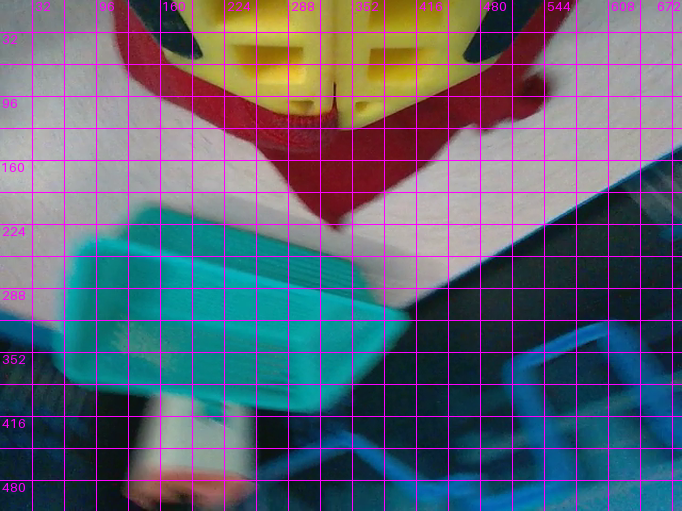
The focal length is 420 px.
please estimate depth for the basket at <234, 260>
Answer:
Estimated at 0.430 metres.
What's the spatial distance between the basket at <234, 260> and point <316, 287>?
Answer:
Estimated: 0.092 metres.
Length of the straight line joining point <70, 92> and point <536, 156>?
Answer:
I get 0.478 metres.
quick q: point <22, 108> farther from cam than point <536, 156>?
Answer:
no
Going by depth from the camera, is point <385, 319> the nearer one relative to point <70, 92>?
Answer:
no
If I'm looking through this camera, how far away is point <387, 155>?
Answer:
About 0.432 metres from the camera.
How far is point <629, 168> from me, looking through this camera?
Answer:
It's about 0.501 metres away.
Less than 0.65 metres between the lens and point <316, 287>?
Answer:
yes
